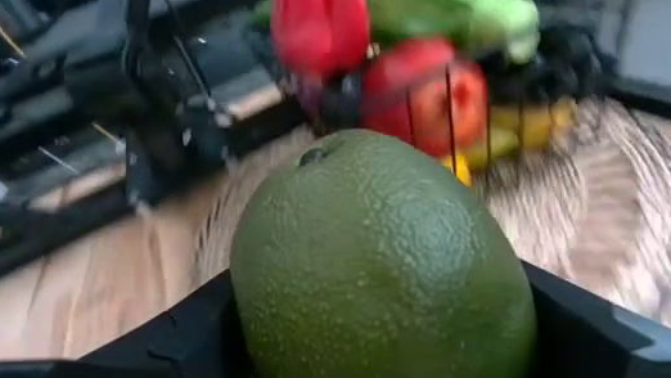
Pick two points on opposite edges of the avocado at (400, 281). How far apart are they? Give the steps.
Real size ≈ 5.7 cm
Edge pixels: (232, 281), (528, 281)
Size in the image = 528 - 232 = 296 px
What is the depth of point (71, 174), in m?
0.613
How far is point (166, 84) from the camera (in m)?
0.432
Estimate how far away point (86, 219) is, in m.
0.448
